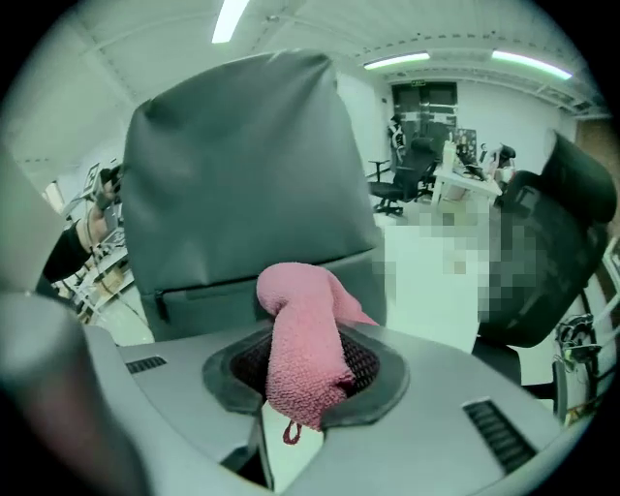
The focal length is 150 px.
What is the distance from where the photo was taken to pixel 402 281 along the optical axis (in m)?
0.31

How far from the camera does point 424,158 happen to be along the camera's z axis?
1334mm

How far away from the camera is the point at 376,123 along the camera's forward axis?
293.3 centimetres

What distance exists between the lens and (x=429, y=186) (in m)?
2.10

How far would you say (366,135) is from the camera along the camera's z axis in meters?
2.92

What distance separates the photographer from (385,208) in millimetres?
1838

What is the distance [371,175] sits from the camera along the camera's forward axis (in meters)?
3.62

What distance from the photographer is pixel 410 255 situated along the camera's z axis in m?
0.35

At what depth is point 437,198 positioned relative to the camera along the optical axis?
108.6 centimetres
